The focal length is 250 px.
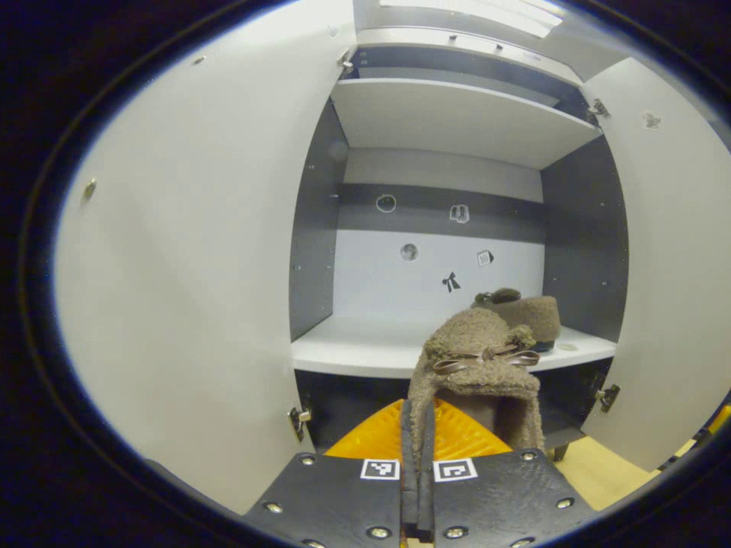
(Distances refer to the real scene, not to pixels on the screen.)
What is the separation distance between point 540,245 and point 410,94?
19.81 inches

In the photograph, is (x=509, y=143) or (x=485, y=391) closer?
(x=485, y=391)

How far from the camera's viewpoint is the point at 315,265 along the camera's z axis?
1.380 ft

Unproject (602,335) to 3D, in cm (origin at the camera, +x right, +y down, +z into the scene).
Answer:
(38.4, 11.8, 24.5)

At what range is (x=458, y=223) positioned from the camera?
52.5 centimetres

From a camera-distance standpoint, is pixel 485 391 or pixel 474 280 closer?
pixel 485 391

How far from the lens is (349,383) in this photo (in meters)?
0.458

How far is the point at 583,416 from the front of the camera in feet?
0.692

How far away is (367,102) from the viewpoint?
34.8cm

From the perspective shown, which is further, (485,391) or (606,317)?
(606,317)

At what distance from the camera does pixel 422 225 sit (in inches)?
20.96

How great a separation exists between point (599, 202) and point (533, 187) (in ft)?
0.842

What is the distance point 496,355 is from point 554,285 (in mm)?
476

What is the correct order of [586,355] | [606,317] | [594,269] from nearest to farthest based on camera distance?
[586,355], [606,317], [594,269]

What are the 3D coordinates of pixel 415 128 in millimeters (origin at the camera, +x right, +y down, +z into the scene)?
(90, -354, 425)

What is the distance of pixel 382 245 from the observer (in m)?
0.540

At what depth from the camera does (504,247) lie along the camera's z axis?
0.514 m

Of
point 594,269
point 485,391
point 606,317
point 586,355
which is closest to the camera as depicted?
point 485,391

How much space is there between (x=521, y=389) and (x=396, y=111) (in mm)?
511

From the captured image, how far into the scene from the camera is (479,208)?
51.9 centimetres

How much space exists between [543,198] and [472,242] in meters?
0.255

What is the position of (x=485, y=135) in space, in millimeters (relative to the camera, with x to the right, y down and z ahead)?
(240, -343, 396)

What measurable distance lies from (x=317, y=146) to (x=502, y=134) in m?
0.373
